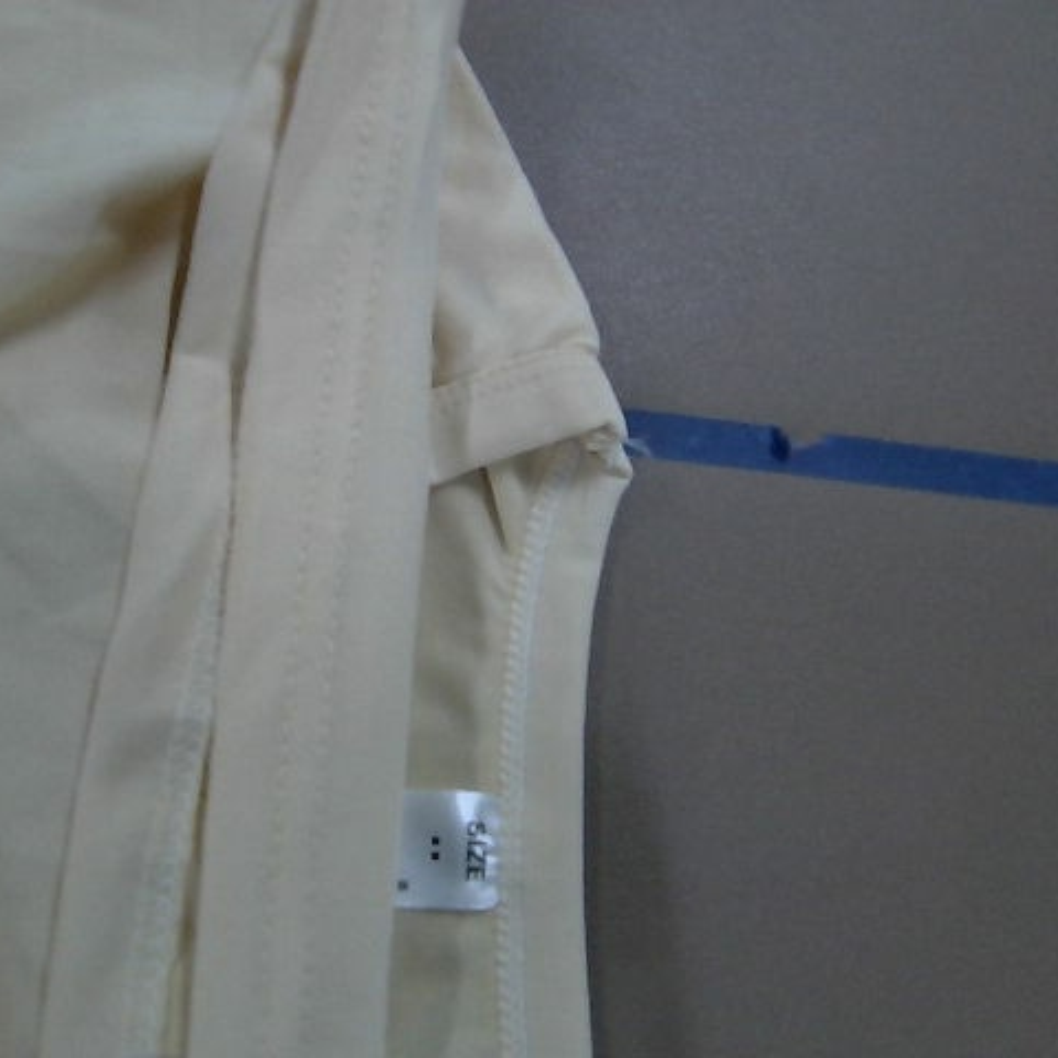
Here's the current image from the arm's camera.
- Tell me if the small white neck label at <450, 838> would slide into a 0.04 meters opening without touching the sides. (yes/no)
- yes
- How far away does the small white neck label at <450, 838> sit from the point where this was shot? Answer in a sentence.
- From the viewpoint of this photo, the small white neck label at <450, 838> is 0.177 meters away.
